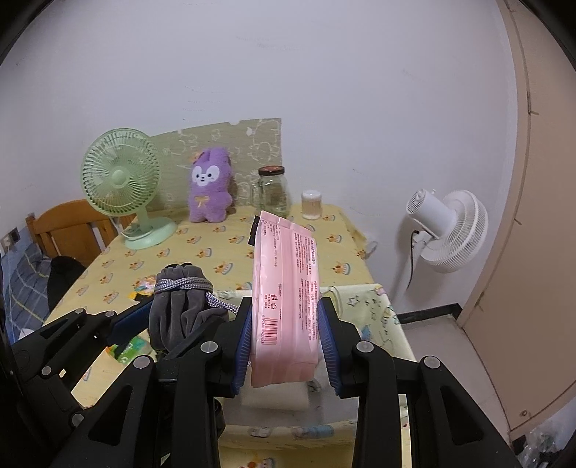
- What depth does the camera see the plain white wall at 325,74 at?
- About 543 mm.
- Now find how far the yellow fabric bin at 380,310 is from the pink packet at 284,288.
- It comes to 158 mm.
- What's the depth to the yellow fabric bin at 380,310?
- 220 mm.
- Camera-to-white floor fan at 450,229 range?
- 560 mm, roughly.
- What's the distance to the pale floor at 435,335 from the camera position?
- That's 996 mm.
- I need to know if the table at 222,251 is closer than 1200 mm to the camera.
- Yes
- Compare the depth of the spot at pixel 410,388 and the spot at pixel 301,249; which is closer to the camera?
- The spot at pixel 410,388 sits closer.
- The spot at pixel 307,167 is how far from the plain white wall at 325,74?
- It comes to 302 mm.
